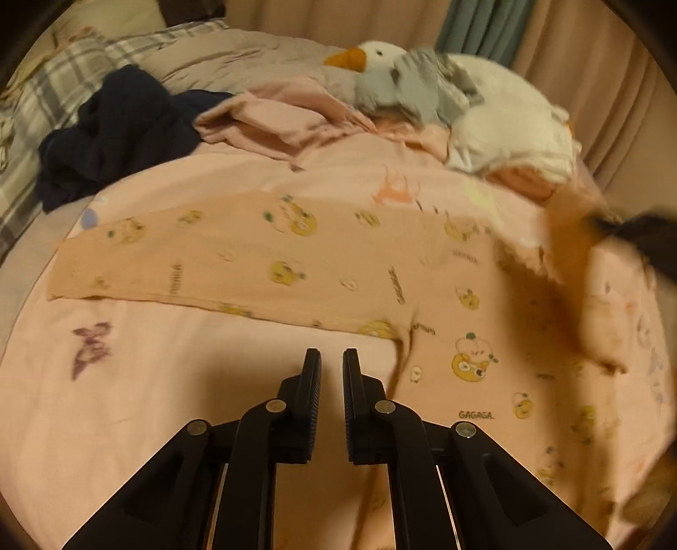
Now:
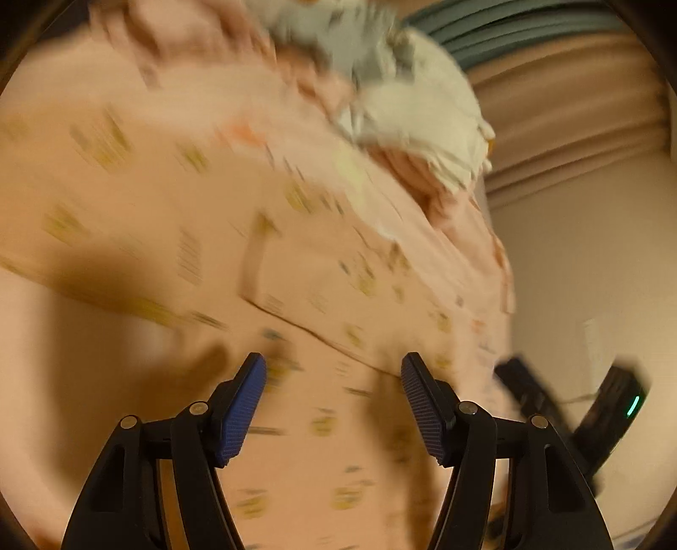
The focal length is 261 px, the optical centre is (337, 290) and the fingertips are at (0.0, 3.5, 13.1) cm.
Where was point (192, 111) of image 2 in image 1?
[346, 185]
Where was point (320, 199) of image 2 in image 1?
[472, 229]
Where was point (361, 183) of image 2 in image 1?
[493, 207]
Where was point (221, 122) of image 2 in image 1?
[370, 189]
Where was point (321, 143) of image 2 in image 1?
[449, 183]
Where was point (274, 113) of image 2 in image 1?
[403, 171]
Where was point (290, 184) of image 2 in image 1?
[445, 223]
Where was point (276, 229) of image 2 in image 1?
[448, 258]
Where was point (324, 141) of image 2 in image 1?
[450, 181]
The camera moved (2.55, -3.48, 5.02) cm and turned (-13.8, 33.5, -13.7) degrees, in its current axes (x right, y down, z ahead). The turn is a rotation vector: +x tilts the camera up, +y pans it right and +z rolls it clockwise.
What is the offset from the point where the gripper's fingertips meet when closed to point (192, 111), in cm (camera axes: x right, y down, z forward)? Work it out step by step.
In image 1: (346, 185)
Lens distortion: too large to triangulate
Depth by eye: about 15.8 cm
Right of the camera: about -12.4 cm
Down from the camera: about -15.2 cm
Offset = (right, down, depth) - fingertips = (-12.4, -15.2, 15.8) - (0.0, 3.5, 13.1) = (-12.4, -18.7, 2.7) cm
Between the fingers? no
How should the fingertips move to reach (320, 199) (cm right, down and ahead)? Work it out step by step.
In image 1: (472, 229)
Lens distortion: too large to triangulate
Depth by eye: about 26.3 cm
Right of the camera: about -1.8 cm
Down from the camera: about -9.6 cm
Offset = (right, down, depth) - fingertips = (-1.8, -9.6, 26.3) - (0.0, 3.5, 13.1) = (-1.8, -13.1, 13.2) cm
Between the fingers? no
